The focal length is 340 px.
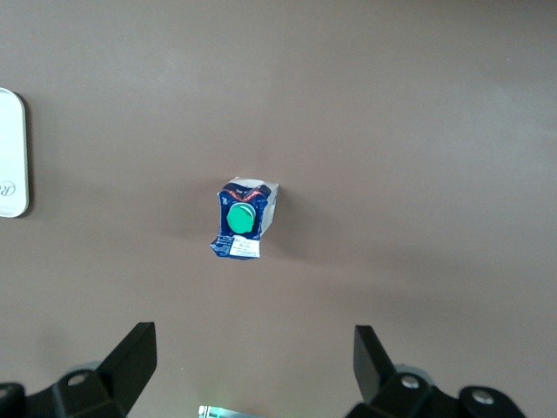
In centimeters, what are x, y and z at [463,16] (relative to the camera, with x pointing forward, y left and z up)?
(51.3, -28.1, 29.8)

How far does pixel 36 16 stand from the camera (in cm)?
54.1

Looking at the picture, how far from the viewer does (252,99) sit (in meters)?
0.55

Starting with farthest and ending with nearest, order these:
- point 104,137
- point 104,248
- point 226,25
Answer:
point 104,248, point 104,137, point 226,25

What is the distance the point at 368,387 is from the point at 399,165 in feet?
1.60

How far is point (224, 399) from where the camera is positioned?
67.3 cm

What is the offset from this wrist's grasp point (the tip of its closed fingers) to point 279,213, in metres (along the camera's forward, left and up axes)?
(0.425, -0.009, 0.054)

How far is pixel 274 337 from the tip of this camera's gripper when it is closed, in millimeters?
508

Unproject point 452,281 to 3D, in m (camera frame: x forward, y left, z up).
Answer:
(0.600, -0.308, -0.128)

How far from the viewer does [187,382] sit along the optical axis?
0.67 metres

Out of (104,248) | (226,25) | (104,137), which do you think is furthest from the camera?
(104,248)

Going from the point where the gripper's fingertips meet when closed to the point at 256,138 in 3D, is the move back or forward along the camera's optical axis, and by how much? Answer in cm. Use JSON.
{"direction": "forward", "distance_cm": 40.1}

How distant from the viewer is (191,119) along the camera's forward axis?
56.3 cm

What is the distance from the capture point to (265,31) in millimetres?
530

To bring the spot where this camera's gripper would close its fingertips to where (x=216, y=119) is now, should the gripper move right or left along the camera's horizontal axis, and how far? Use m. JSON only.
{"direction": "left", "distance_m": 0.096}

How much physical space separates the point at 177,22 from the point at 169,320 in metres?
0.52

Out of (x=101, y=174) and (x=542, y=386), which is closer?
(x=101, y=174)

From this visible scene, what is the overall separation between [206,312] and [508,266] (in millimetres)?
552

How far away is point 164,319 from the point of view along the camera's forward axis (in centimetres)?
64.2

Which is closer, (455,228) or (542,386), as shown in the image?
(455,228)

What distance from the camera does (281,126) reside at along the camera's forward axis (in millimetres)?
559

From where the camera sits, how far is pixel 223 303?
62.9 cm

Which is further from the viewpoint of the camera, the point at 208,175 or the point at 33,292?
the point at 33,292

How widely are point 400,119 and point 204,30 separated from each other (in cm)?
34.8

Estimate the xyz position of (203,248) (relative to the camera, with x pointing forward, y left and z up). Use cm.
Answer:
(60.9, 14.0, -6.9)

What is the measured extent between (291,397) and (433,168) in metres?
0.51

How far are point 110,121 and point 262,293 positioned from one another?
0.40 meters
